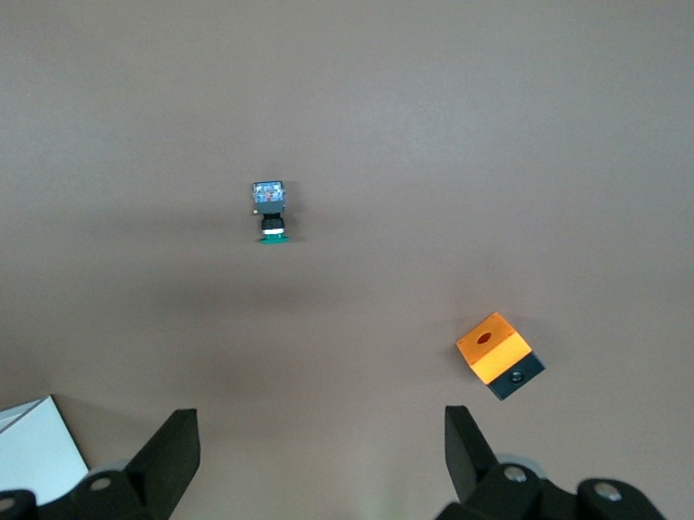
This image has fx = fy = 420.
- farther from camera (the point at (604, 221) vs the point at (638, 501)): the point at (604, 221)
- the point at (80, 251) camera distance: 56.0 centimetres
- range the point at (604, 221) to the point at (4, 274): 81.0 centimetres
- the point at (4, 274) z-depth: 56.6 centimetres
